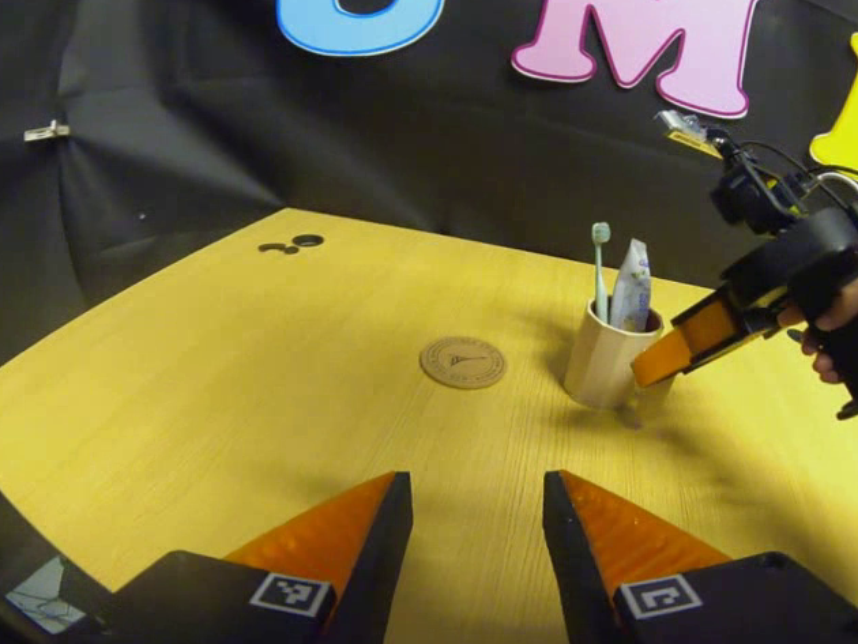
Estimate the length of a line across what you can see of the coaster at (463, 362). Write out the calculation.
Physical span ≈ 8.9 cm
Opposite edges: (420, 363), (504, 363)
Span in the image = 504 - 420 = 84 px
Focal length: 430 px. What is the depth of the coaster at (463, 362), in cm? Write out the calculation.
Distance from the camera = focal length * physical span / span in the image = 430 * 8.9 / 84 = 45.6 cm
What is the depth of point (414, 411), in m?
0.37
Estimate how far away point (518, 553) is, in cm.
25.2
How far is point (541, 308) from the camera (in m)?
0.58
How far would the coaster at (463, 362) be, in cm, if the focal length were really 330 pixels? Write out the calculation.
Distance from the camera = focal length * physical span / span in the image = 330 * 8.9 / 84 = 35.0 cm
